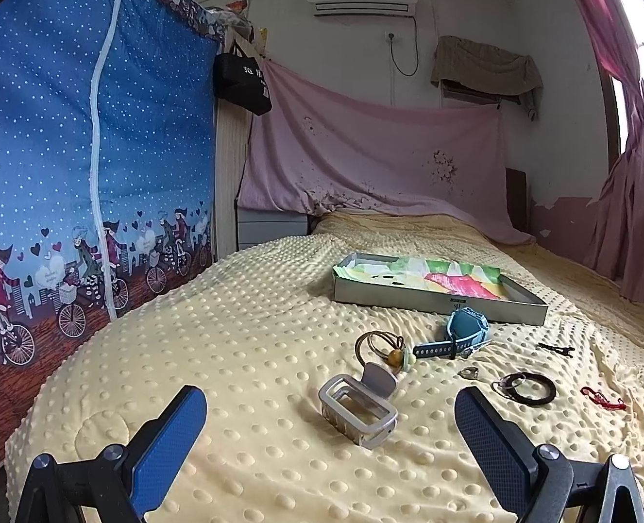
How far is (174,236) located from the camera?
1.016m

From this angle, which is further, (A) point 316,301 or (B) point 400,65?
(B) point 400,65

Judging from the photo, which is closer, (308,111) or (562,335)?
(562,335)

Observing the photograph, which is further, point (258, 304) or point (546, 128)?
point (546, 128)

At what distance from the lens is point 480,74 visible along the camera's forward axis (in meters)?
1.571

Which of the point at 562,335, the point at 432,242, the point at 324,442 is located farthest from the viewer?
the point at 432,242

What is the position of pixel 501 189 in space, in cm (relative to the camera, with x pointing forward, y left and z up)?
(175.3, -121.8, 53.6)

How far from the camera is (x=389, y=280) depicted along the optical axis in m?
0.569

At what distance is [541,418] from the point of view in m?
0.182

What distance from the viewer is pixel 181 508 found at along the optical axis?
11.2 cm

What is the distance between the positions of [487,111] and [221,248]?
200.5 centimetres

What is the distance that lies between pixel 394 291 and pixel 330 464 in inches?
10.91

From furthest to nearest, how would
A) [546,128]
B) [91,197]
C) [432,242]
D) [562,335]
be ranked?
[546,128] > [432,242] > [91,197] > [562,335]

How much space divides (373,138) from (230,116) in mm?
919

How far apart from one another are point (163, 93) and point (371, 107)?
1.422 m

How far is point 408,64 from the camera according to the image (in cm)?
176.6

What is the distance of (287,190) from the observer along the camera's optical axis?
1.645 metres

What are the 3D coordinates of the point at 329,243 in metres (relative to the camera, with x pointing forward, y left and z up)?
(0.856, -0.021, 0.053)

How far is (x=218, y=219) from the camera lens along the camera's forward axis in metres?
1.523

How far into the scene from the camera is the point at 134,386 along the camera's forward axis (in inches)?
7.43

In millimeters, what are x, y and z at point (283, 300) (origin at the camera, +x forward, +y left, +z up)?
(424, 55, -56)

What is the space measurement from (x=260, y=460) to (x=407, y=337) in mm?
242

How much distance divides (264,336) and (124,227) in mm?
737
